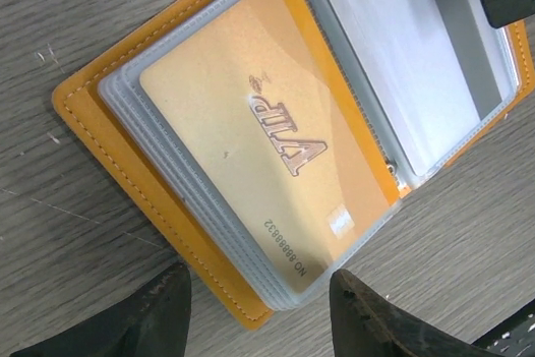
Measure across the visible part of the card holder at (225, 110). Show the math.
True span ≈ 9.8 cm
Edge pixels: (161, 13), (358, 247)
Span in pixels = sqrt((358 - 161)^2 + (247 - 13)^2) = 306 px
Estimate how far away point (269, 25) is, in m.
0.12
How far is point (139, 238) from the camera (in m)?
0.14
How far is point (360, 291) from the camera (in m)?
0.11
